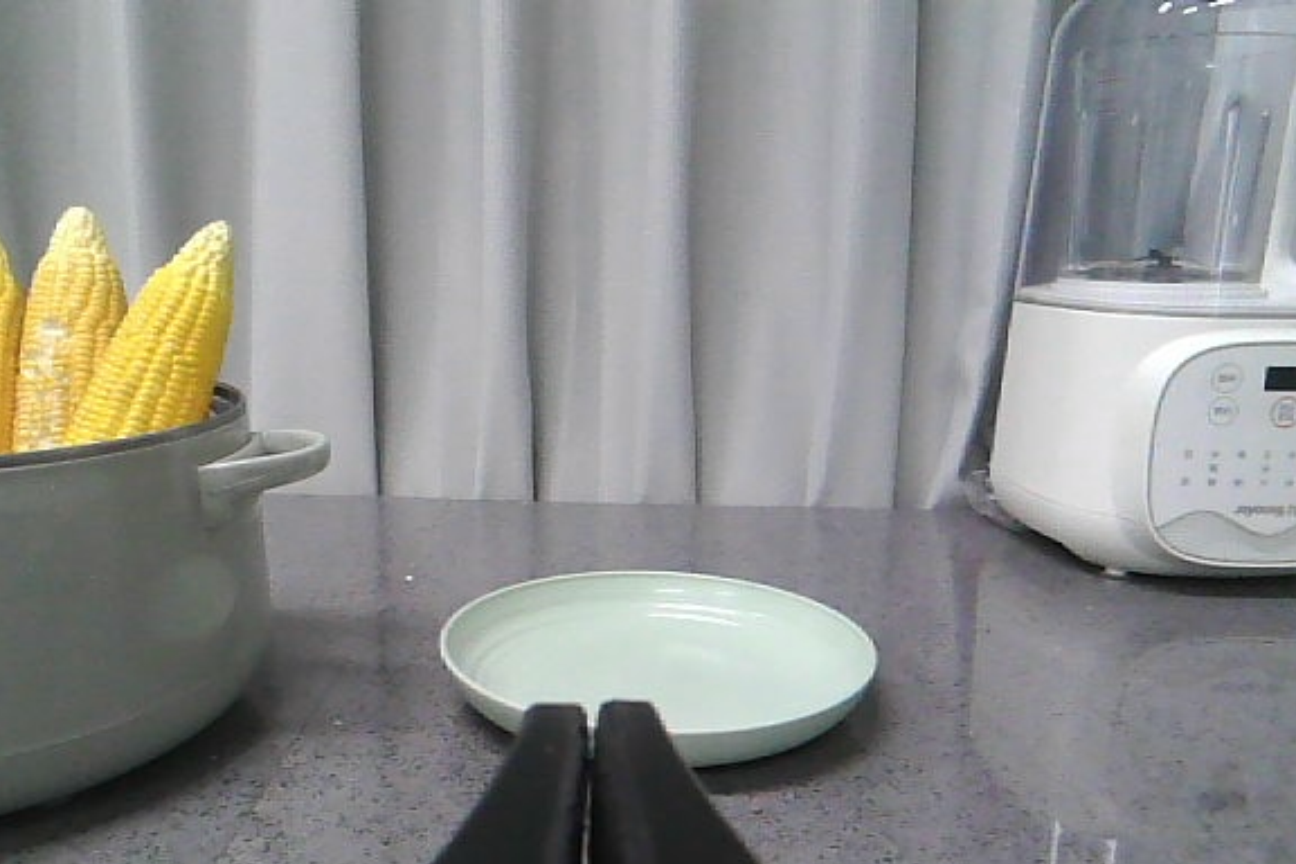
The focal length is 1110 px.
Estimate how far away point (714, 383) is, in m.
0.87
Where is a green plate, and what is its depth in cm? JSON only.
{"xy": [662, 642], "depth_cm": 56.0}
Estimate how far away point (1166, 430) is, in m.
0.65
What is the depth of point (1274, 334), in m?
0.64
